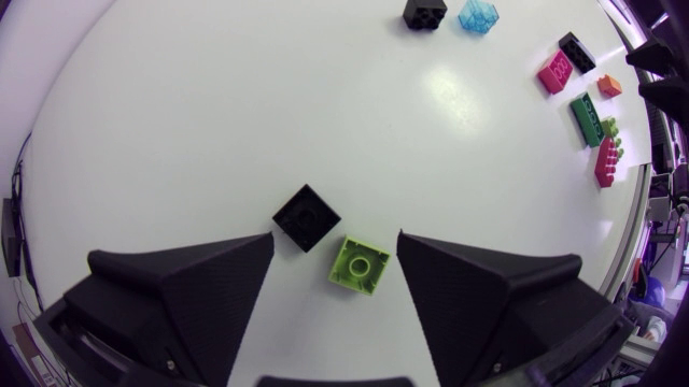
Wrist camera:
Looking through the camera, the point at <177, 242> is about 17 cm away.
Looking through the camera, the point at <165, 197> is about 17 cm away.
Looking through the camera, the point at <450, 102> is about 18 cm away.
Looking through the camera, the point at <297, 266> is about 17 cm away.
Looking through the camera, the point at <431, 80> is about 18 cm away.
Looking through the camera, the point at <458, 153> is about 18 cm away.
